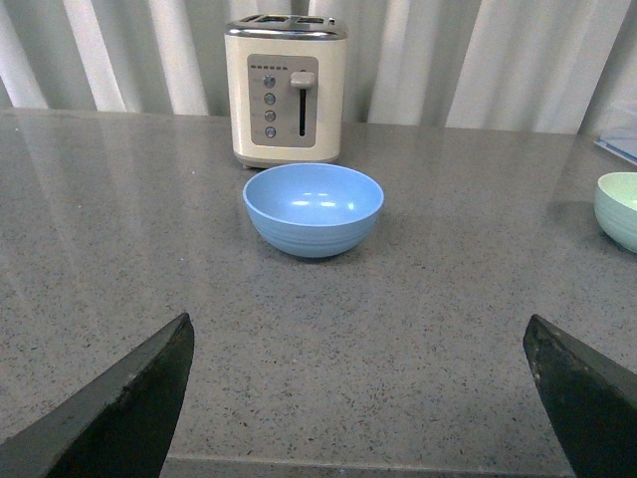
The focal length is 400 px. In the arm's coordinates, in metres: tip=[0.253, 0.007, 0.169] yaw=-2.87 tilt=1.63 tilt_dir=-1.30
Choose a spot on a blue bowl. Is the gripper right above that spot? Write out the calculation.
Blue bowl: pixel (314, 208)
Going straight down, the gripper lands: below the picture
Offset right in the picture: about -0.010 m
Offset up in the picture: about 0.333 m
Picture right, in the arm's axes = (cos(yaw), sin(yaw)) = (cos(-2.87), sin(-2.87)) = (-0.963, -0.268)
Picture up, in the arm's axes = (-sin(yaw), cos(yaw)) = (0.268, -0.963)
Move = offset right * picture right + offset up * picture up = -0.010 * (-0.963, -0.268) + 0.333 * (0.268, -0.963) = (0.099, -0.318) m
New position = tip + move = (0.253, 0.007) + (0.099, -0.318) = (0.352, -0.311) m
Distance to move = sqrt(0.099^2 + (-0.318)^2) = 0.333 m
Lined up (within 0.02 m)? 0.333 >= 0.02, so no
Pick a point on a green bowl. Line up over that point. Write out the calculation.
Green bowl: pixel (619, 208)
Going straight down, the gripper lands: below the picture
Offset right in the picture: about 0.290 m
Offset up in the picture: about 0.281 m
Picture right, in the arm's axes = (cos(yaw), sin(yaw)) = (cos(-2.87), sin(-2.87)) = (-0.963, -0.268)
Picture up, in the arm's axes = (-sin(yaw), cos(yaw)) = (0.268, -0.963)
Move = offset right * picture right + offset up * picture up = 0.290 * (-0.963, -0.268) + 0.281 * (0.268, -0.963) = (-0.204, -0.348) m
New position = tip + move = (0.253, 0.007) + (-0.204, -0.348) = (0.049, -0.341) m
Distance to move = sqrt((-0.204)^2 + (-0.348)^2) = 0.403 m
Lined up to begin with (within 0.02 m)? 0.403 >= 0.02, so no
